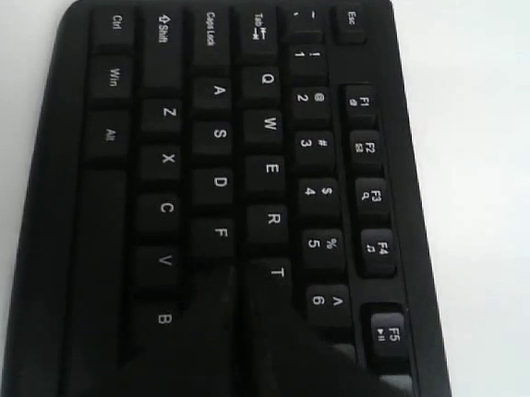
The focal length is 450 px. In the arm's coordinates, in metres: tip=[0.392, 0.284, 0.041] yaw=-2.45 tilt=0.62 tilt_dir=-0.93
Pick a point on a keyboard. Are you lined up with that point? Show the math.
Keyboard: at (214, 131)
Going straight down, the gripper lands at: (232, 320)
Gap right in the picture ≈ -0.009 m
Gap up in the picture ≈ 0.068 m
Picture right, in the arm's axes = (cos(yaw), sin(yaw)) = (cos(-2.45), sin(-2.45)) = (-0.770, -0.638)
Picture up, in the arm's axes = (-sin(yaw), cos(yaw)) = (0.638, -0.770)
Move = gap right * picture right + gap up * picture up = -0.009 * (-0.770, -0.638) + 0.068 * (0.638, -0.770) = (0.050, -0.047) m
Goal = tip + move = (0.392, 0.284) + (0.050, -0.047) = (0.442, 0.237) m
Distance to move = sqrt(0.050^2 + (-0.047)^2) = 0.069 m
Lined up (within 0.02 m)? 0.069 >= 0.02, so no
